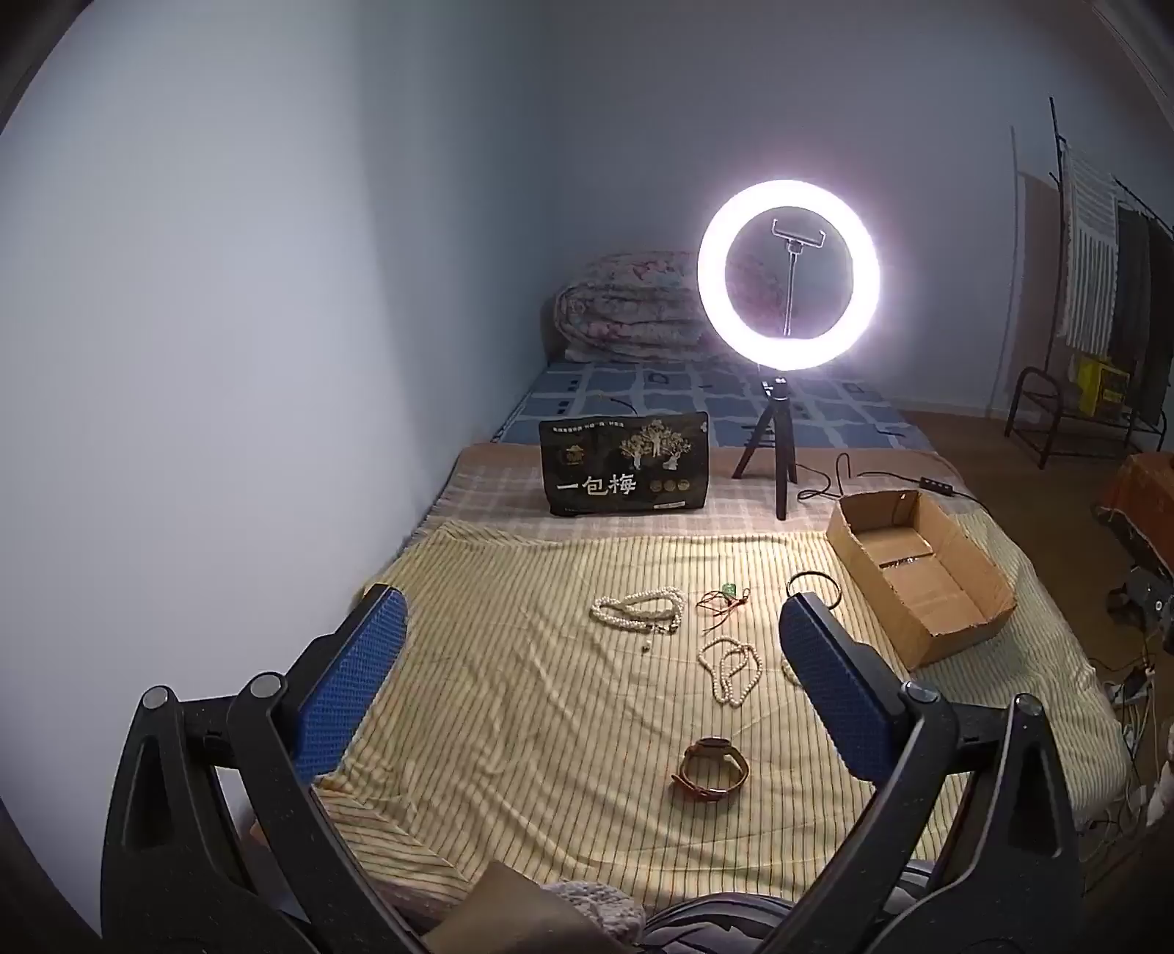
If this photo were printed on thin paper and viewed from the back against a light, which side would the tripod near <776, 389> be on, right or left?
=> left
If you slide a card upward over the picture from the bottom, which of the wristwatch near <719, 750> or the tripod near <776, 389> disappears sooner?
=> the wristwatch
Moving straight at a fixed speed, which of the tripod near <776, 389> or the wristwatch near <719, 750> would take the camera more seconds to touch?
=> the tripod
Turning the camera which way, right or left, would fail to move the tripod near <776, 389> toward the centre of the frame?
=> left
